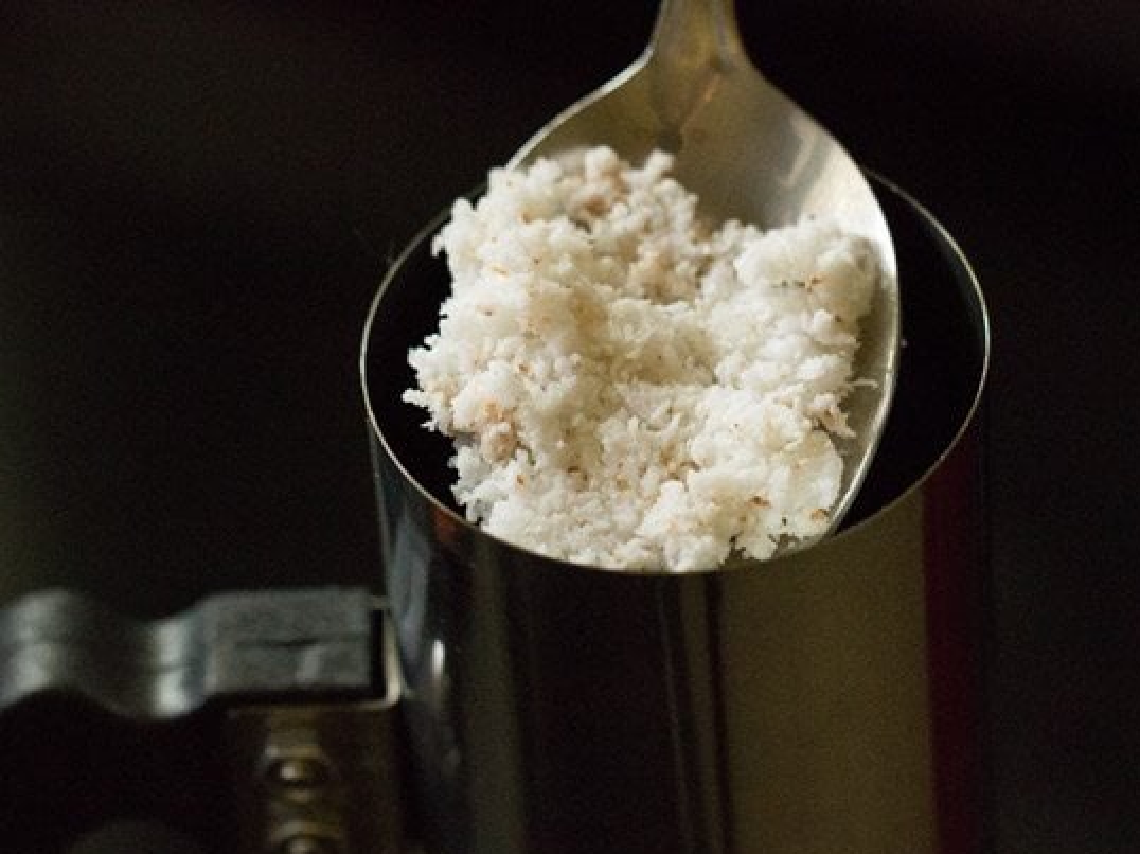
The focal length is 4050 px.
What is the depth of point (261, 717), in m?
0.411
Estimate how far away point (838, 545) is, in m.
0.366
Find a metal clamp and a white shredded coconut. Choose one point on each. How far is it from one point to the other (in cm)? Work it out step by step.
Metal clamp: pixel (318, 783), depth: about 41.2 cm
White shredded coconut: pixel (638, 367), depth: about 38.6 cm
Offset in the image plane: about 5.3 cm
Depth offset = 41.2 - 38.6 = 2.6 cm
Total distance = sqrt(offset in the image plane^2 + depth offset^2) = sqrt(5.3^2 + 2.6^2) = 5.9 cm
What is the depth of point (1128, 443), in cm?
53.8
